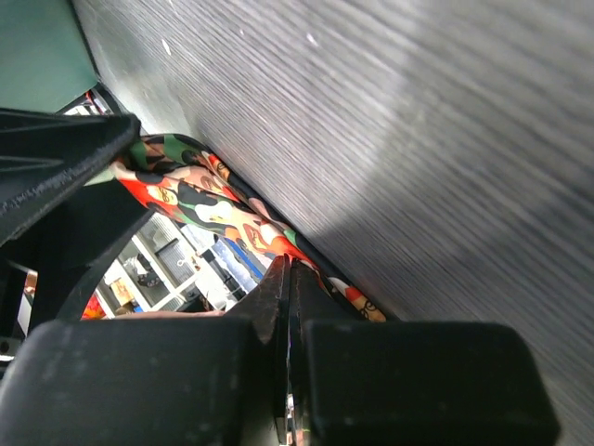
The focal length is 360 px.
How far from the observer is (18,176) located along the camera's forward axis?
15.3 centimetres

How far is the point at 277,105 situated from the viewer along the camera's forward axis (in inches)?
3.19

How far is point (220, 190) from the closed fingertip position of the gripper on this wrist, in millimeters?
44

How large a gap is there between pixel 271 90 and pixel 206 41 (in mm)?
26

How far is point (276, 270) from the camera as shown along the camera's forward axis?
12.5 cm

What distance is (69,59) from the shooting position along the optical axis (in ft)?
0.881

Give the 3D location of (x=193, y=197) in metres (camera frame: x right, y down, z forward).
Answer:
(-0.045, -0.011, 0.157)

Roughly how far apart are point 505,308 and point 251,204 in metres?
0.104

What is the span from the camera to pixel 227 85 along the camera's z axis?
9.7 cm

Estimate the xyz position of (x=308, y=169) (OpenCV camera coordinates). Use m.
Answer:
(0.003, -0.013, 0.090)

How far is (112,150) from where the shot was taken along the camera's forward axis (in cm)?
16.3

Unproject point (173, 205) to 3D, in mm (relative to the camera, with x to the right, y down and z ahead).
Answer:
(-57, -8, 166)

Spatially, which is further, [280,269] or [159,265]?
[159,265]

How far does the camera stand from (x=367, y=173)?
2.73 inches

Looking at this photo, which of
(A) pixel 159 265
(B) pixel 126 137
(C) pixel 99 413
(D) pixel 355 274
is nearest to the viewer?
(C) pixel 99 413

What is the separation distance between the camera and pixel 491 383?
3.1cm

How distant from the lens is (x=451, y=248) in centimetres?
6.3

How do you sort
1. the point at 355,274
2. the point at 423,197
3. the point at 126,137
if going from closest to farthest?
the point at 423,197 < the point at 355,274 < the point at 126,137

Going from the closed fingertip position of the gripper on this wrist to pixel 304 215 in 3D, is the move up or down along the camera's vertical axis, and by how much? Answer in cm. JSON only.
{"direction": "up", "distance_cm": 2.0}

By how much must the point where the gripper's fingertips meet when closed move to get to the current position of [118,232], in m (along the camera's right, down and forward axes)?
(-0.097, -0.012, 0.051)

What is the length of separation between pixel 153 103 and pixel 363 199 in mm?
174

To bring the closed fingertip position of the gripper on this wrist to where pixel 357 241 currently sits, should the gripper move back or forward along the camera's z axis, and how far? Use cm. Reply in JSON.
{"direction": "back", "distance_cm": 5.4}

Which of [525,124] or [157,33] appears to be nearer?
[525,124]

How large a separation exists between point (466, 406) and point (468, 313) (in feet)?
0.156

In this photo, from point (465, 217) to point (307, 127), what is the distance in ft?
0.123

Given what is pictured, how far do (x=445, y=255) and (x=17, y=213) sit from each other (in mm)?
164
